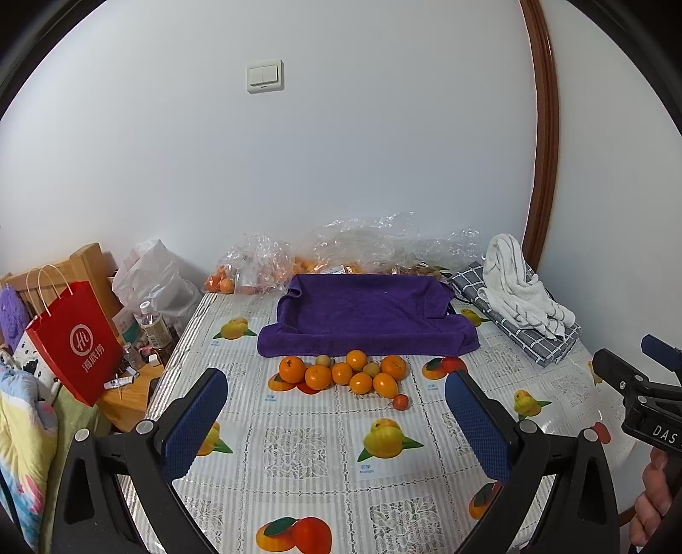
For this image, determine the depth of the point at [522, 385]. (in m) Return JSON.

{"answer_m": 0.347}

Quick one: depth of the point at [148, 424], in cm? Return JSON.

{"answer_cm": 6.3}

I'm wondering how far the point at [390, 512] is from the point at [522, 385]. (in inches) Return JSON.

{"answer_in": 12.0}

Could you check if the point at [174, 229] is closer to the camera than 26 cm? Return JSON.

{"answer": false}

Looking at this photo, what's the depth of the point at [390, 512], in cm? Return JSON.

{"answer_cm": 21.4}

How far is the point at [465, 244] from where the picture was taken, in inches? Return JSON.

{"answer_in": 22.4}

